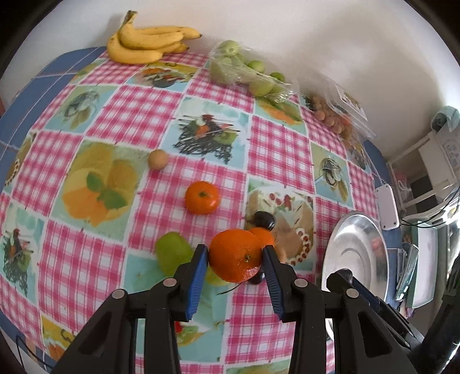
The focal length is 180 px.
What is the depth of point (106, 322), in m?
0.045
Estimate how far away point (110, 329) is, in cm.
4.1
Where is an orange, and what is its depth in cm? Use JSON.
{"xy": [235, 249], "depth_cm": 11.3}
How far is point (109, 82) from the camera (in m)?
0.215
